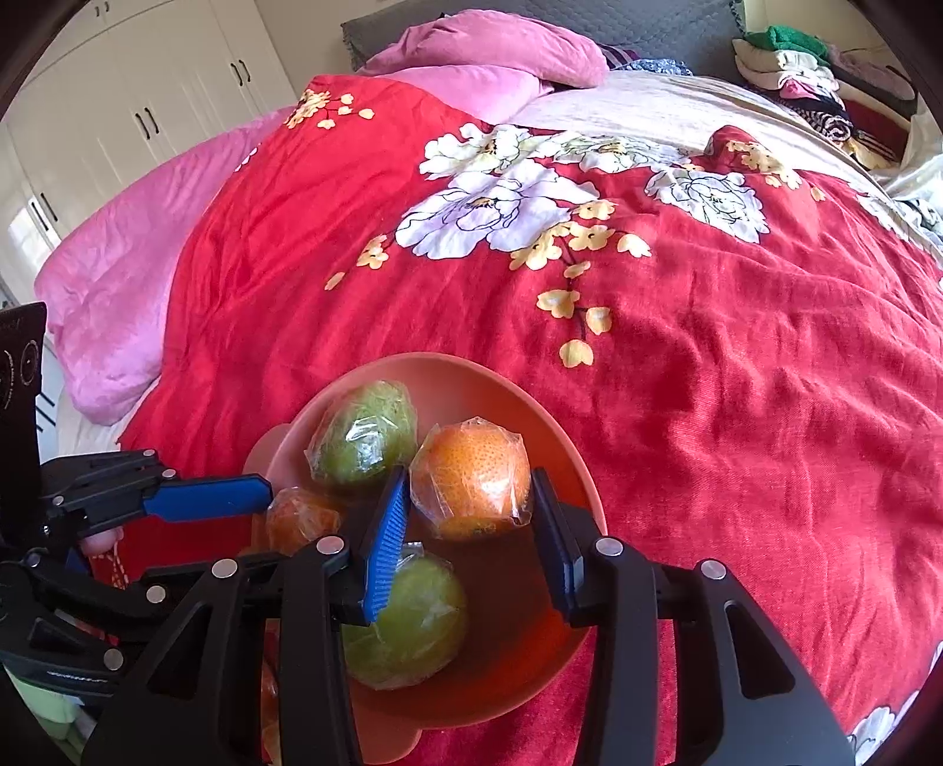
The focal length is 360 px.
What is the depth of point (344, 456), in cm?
12.7
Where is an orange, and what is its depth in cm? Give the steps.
Position in the image: (470, 474)
Opposite edges: (411, 491), (529, 466)
Apparent size = √((529 - 411)² + (491 - 466)²) = 121 px
Physical size ≈ 3.6 cm
Depth = focal length × physical size / apparent size = 360 × 3.6 / 121 = 10.7 cm
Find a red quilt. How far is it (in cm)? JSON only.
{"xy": [725, 323], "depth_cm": 13.6}
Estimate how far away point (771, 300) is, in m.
0.136
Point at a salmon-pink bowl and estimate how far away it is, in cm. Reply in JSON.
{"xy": [518, 642], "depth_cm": 9.0}
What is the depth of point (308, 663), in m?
0.043
